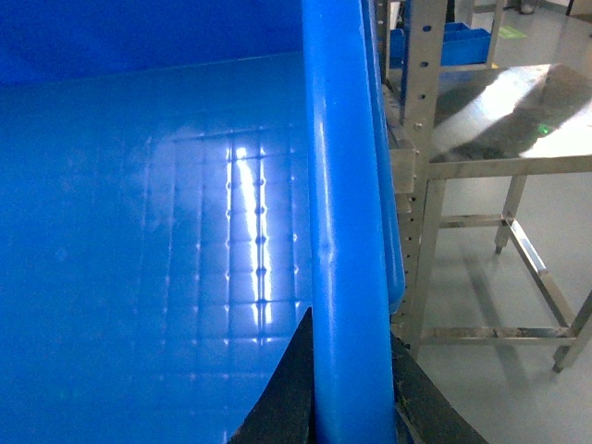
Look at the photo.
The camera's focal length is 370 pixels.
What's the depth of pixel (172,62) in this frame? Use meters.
0.284 m
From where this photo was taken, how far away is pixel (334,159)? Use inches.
3.3 in
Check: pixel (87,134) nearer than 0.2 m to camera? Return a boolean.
False
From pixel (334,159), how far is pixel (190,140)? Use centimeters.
21.6 cm
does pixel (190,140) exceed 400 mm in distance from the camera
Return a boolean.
False
